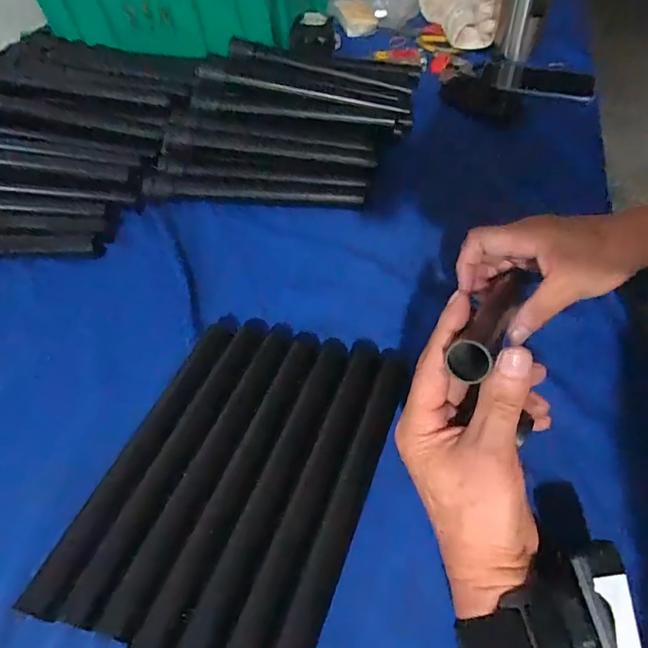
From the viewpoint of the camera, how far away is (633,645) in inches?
9.00

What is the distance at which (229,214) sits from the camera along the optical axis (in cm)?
52.6

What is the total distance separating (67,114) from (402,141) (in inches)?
16.65

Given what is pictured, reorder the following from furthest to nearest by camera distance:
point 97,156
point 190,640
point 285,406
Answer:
point 97,156
point 285,406
point 190,640

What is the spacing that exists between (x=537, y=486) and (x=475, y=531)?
11.3 cm

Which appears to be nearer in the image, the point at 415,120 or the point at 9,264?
the point at 9,264

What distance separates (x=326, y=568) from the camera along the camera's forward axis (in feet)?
0.99

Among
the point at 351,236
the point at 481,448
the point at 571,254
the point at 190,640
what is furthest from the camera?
the point at 351,236

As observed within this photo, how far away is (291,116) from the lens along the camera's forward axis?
57.7cm

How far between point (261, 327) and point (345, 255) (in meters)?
0.12

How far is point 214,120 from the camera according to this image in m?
0.58

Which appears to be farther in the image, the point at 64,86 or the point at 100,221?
the point at 64,86

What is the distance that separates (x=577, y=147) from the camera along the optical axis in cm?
63.5

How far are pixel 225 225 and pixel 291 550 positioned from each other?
33.9 cm

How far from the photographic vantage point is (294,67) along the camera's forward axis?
621 millimetres

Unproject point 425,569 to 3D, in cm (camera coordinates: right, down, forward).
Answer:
(6.9, 16.1, 30.2)

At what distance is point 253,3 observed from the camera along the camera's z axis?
686 millimetres

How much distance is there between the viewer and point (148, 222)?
1.724 ft

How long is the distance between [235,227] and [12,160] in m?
0.28

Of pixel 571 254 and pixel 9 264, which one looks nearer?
pixel 571 254

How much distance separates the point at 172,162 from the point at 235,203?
96mm

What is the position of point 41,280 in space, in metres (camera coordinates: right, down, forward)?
(-0.275, -0.044, 0.489)

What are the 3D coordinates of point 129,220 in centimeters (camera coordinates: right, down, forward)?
(-20.8, -11.4, 53.1)
